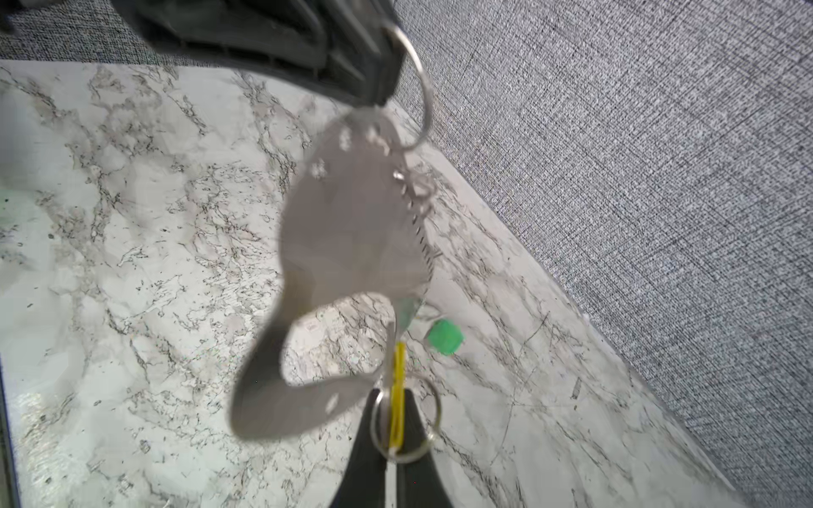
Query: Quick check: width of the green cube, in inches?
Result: I'd say 1.9 inches.
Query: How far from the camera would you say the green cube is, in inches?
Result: I'd say 16.3 inches.
